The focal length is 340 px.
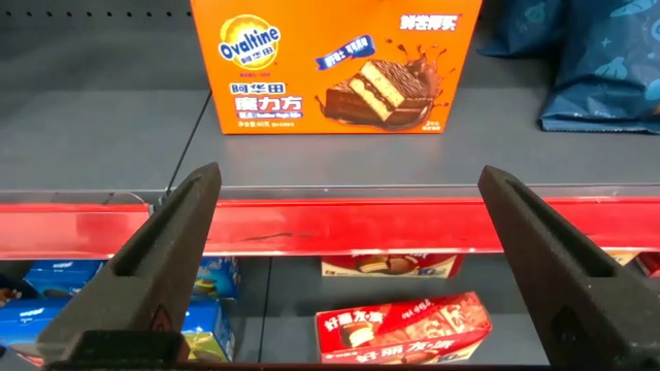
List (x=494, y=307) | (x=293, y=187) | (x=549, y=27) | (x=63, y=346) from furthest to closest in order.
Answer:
1. (x=494, y=307)
2. (x=549, y=27)
3. (x=293, y=187)
4. (x=63, y=346)

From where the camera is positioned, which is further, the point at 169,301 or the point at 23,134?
the point at 23,134

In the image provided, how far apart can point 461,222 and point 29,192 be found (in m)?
0.331

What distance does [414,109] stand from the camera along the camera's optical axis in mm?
301

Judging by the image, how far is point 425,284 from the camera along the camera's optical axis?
0.675 m

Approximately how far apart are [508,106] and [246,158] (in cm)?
26.8

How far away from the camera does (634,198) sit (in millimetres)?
262

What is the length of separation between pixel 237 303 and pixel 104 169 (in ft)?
1.484

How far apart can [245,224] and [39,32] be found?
1.565ft

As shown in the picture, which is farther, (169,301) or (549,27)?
(549,27)

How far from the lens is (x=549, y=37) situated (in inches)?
14.97

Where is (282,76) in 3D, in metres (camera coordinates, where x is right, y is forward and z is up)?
(-0.039, 0.279, 0.091)

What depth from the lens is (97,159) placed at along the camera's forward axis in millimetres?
281

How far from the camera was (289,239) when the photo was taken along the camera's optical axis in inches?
10.70

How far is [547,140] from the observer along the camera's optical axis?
1.004ft

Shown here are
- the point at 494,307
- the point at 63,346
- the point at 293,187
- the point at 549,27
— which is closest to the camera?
the point at 63,346

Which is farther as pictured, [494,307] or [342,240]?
[494,307]

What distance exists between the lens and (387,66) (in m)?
0.277

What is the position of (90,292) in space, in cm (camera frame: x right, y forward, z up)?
(-5.0, 7.0, -2.3)

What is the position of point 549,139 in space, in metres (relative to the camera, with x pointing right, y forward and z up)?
(0.203, 0.307, 0.042)

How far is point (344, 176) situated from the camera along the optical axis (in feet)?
0.887

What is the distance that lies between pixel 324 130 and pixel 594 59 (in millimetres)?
245
